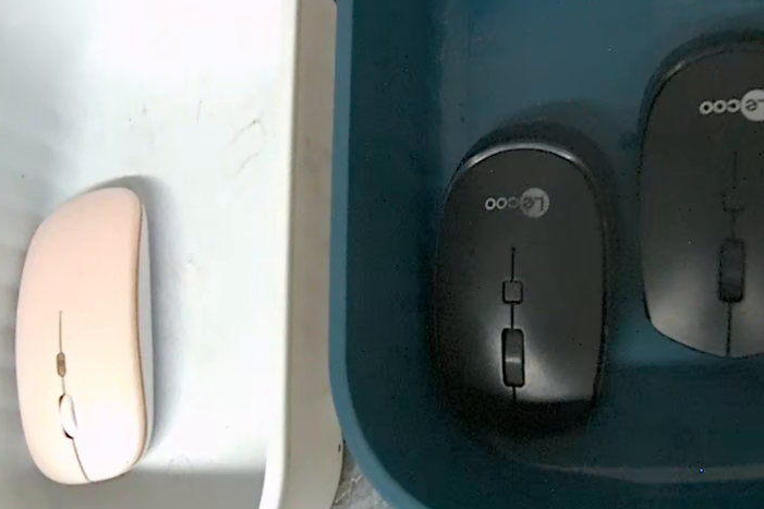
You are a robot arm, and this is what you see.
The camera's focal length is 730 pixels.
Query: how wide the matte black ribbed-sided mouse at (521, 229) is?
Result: 54 mm.
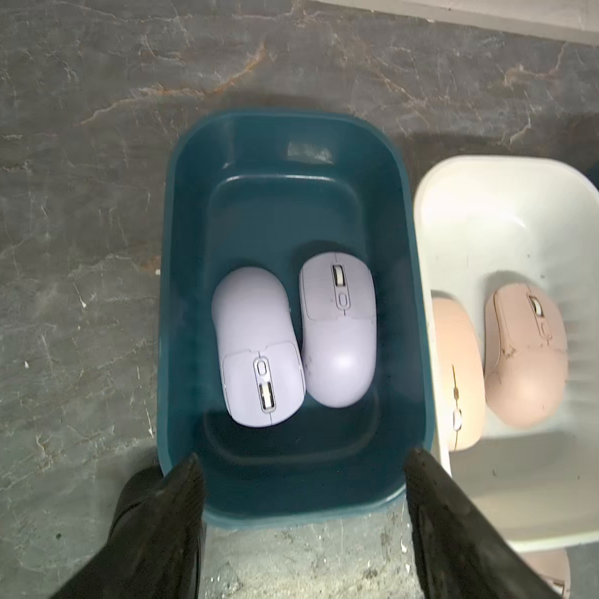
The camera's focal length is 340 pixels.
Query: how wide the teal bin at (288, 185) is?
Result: 165 mm.
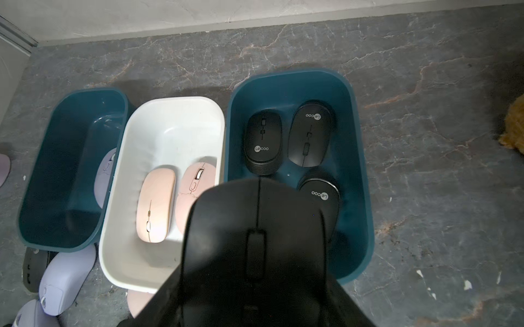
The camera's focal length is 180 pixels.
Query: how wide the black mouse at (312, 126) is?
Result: 56 mm.
